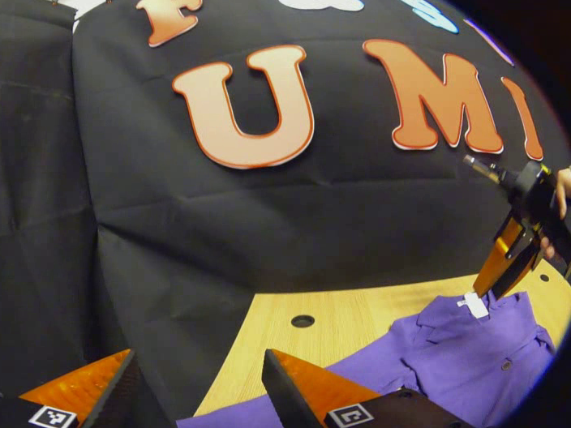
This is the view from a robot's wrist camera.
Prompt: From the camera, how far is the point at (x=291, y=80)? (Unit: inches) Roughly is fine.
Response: Approximately 21in

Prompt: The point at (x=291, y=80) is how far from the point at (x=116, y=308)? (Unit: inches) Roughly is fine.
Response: Approximately 34in

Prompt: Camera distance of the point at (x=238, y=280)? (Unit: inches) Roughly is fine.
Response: Approximately 27in

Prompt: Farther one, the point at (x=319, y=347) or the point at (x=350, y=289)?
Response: The point at (x=350, y=289)

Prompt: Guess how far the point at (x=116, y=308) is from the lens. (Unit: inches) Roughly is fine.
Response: Approximately 24in

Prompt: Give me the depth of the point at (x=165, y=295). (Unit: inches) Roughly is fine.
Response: Approximately 26in

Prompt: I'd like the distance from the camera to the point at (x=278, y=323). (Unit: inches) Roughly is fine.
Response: Approximately 23in

